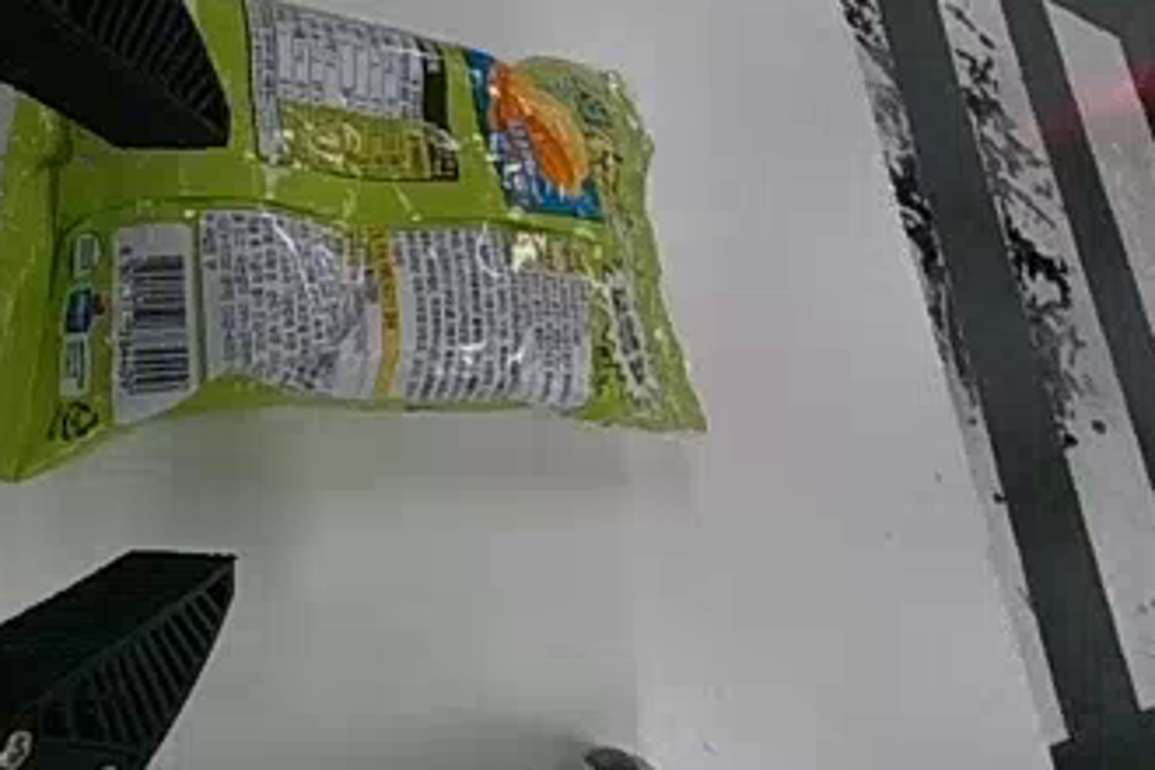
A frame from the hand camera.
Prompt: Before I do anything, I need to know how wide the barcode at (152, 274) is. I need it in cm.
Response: The barcode at (152, 274): about 1.7 cm.

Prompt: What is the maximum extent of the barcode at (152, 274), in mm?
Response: Roughly 36 mm at its longest.

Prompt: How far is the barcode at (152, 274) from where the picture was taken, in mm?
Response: 197 mm from the camera.

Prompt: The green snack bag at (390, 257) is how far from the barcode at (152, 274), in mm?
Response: 65 mm

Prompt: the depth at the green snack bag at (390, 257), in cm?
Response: The depth is 22.7 cm.

